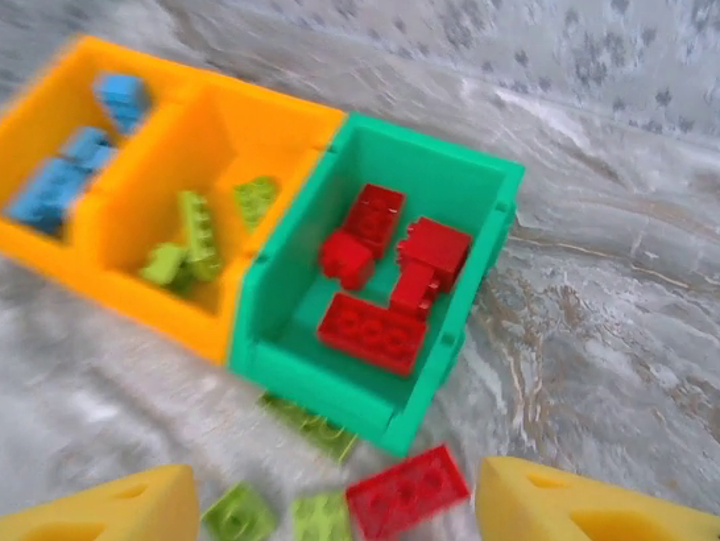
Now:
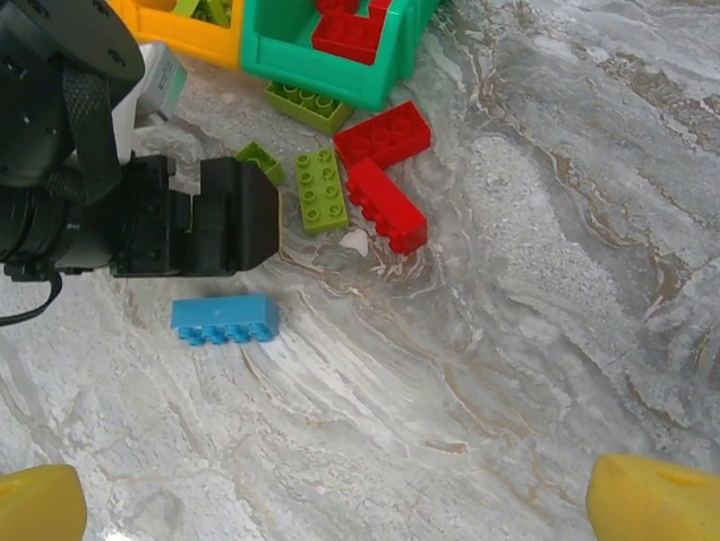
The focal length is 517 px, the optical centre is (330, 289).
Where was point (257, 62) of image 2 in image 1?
[249, 367]
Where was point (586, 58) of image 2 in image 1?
[650, 380]
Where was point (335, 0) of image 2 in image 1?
[347, 276]
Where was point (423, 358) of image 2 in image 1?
out of view
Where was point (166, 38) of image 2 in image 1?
[130, 314]
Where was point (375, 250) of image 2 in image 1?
out of view
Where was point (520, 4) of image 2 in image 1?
[565, 291]
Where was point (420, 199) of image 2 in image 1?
out of view
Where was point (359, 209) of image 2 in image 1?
out of view
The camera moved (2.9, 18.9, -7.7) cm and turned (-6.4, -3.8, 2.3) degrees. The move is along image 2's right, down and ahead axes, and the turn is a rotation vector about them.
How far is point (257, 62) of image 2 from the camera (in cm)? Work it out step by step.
In image 1: (249, 367)
Lens distortion: small
Without the rotation = (249, 367) rotated by (6.4, 3.8, -2.3) degrees = (287, 311)
Disparity in y = 311 - 62 = 249 px
Pixels from centre = 311 - 289 = 22 px
Depth = (focal length × move down - pixels from centre × move ahead) / disparity = (517 × 18.9 - 22 × (-7.7)) / 249 = (9771.3 - (-169.4)) / 249 = 9940.7 / 249 = 39.9 cm
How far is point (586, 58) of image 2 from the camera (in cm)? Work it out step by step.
In image 1: (650, 380)
Lens distortion: small
Without the rotation = (650, 380) rotated by (6.4, 3.8, -2.3) degrees = (698, 310)
Disparity in y = 310 - 58 = 252 px
Pixels from centre = 310 - 289 = 21 px
Depth = (focal length × move down - pixels from centre × move ahead) / disparity = (517 × 18.9 - 21 × (-7.7)) / 252 = (9771.3 - (-161.7)) / 252 = 9933 / 252 = 39.4 cm
